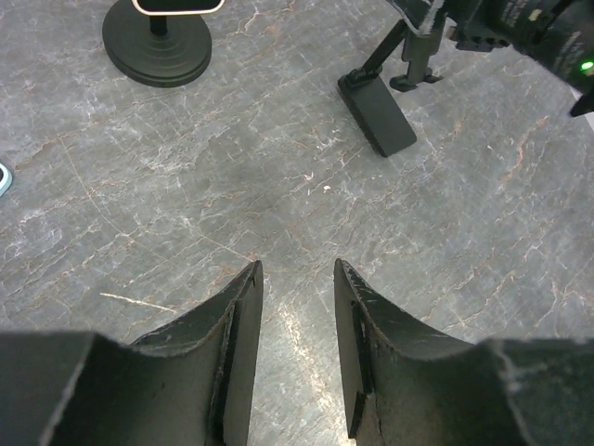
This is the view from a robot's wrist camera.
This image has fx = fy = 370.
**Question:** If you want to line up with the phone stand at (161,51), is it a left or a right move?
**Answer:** left

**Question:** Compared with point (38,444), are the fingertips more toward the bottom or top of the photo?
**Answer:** top

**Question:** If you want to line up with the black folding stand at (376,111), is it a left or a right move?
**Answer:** right

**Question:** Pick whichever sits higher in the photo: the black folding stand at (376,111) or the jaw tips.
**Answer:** the black folding stand at (376,111)

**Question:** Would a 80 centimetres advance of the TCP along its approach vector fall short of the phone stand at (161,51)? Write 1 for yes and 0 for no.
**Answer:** 0

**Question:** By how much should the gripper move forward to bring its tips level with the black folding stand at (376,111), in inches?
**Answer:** 12.5

